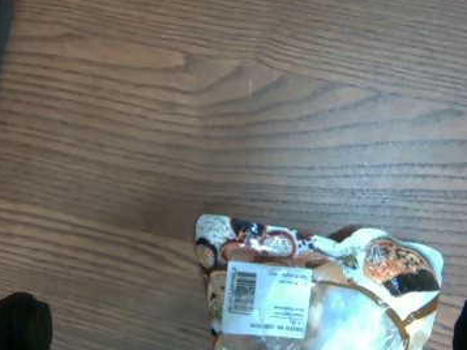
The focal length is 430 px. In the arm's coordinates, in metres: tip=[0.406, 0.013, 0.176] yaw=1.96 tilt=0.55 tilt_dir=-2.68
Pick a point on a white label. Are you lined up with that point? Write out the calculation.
White label: pixel (266, 290)
Where the gripper would land: (257, 251)
Offset right in the picture ≈ 0.006 m
Offset up in the picture ≈ -0.022 m
Picture right, in the arm's axes = (cos(yaw), sin(yaw)) = (cos(1.96), sin(1.96)) = (-0.379, 0.925)
Picture up, in the arm's axes = (-sin(yaw), cos(yaw)) = (-0.925, -0.379)
Move = offset right × picture right + offset up × picture up = 0.006 × (-0.379, 0.925) + (-0.022) × (-0.925, -0.379) = (0.018, 0.014) m
New position = tip + move = (0.406, 0.013) + (0.018, 0.014) = (0.424, 0.027) m
Length of the move = √(0.018² + 0.014²) = 0.023 m
Lined up (within 0.02 m)? 0.023 ≥ 0.02, so no
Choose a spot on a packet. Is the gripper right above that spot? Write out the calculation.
Packet: pixel (321, 303)
Where the gripper would land: (257, 251)
Offset right in the picture ≈ 0.038 m
Offset up in the picture ≈ -0.029 m
Picture right, in the arm's axes = (cos(yaw), sin(yaw)) = (cos(1.96), sin(1.96)) = (-0.379, 0.925)
Picture up, in the arm's axes = (-sin(yaw), cos(yaw)) = (-0.925, -0.379)
Move = offset right × picture right + offset up × picture up = 0.038 × (-0.379, 0.925) + (-0.029) × (-0.925, -0.379) = (0.012, 0.046) m
New position = tip + move = (0.406, 0.013) + (0.012, 0.046) = (0.418, 0.059) m
Length of the move = √(0.012² + 0.046²) = 0.048 m
Lined up (within 0.02 m)? 0.048 ≥ 0.02, so no
